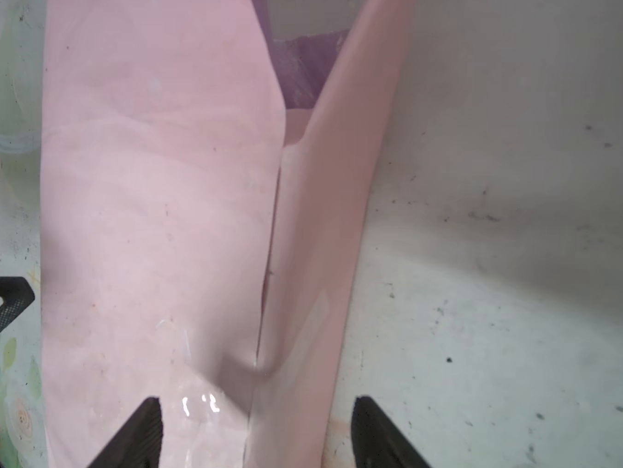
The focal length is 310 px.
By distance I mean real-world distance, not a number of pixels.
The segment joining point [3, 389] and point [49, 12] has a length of 0.460 m.
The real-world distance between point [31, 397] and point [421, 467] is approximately 0.439 m.
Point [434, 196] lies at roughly 0.147 m from the camera.
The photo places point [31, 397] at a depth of 0.306 m.
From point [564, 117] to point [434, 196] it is 0.047 m.
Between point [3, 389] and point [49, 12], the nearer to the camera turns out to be point [49, 12].
